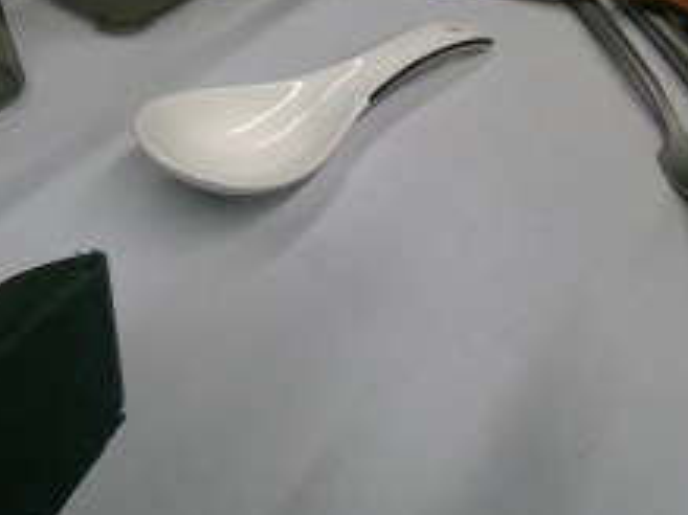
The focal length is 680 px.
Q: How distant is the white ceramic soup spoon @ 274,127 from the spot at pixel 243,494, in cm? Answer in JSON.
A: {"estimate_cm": 9.8}
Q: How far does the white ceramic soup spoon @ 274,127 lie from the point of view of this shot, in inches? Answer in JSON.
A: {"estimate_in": 7.5}
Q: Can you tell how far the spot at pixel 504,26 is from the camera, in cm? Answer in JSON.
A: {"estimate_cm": 24.8}
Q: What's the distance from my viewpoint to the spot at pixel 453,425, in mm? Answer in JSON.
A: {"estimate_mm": 152}
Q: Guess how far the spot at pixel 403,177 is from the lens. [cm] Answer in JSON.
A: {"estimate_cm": 19.7}
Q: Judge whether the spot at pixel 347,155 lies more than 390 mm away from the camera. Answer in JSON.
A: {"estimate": false}
